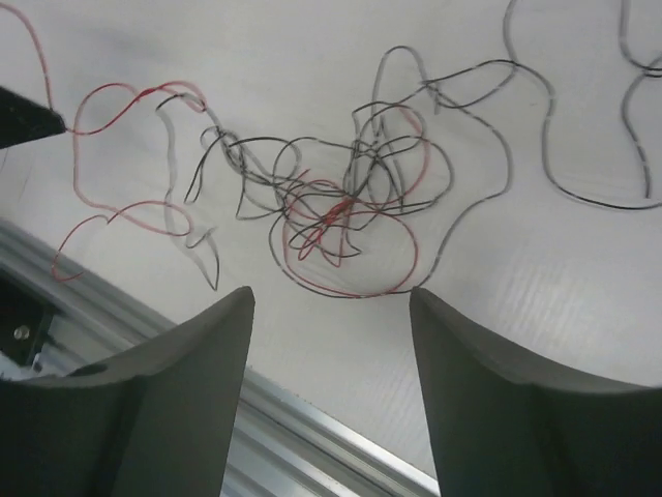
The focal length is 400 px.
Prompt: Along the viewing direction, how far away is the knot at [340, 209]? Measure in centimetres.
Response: 31.8 cm

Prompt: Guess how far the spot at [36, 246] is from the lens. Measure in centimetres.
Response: 41.1 cm

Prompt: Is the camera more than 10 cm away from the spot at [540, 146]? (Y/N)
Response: Y

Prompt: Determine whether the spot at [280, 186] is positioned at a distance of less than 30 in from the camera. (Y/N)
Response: Y

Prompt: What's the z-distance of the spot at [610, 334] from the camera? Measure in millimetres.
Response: 261 mm

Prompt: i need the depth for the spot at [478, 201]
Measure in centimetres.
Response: 28.9 cm

